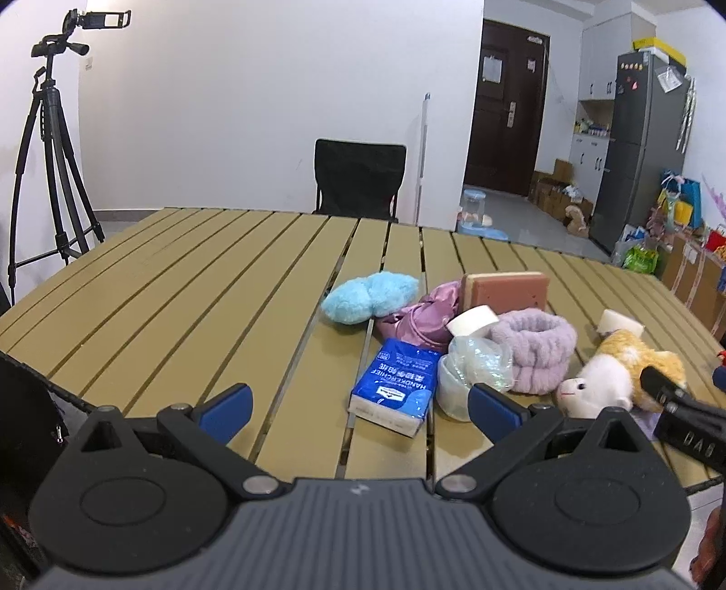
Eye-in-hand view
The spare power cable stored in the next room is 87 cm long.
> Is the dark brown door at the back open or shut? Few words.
It's shut
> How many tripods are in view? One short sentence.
There is one tripod.
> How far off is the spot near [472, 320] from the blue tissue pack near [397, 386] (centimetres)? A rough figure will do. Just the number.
8
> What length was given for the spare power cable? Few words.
87 cm
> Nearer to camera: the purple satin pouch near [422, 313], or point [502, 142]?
purple satin pouch near [422, 313]
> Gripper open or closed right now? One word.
Open
